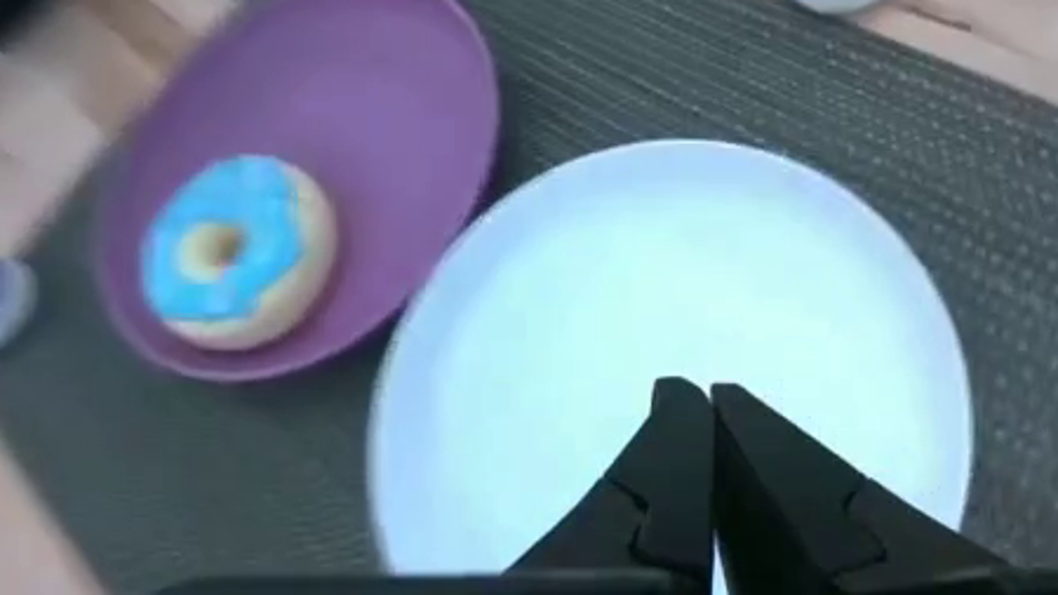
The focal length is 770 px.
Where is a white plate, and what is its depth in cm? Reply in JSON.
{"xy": [584, 323], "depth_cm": 28.3}
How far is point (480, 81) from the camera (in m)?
0.325
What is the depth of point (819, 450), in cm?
8.2
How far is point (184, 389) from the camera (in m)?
0.335
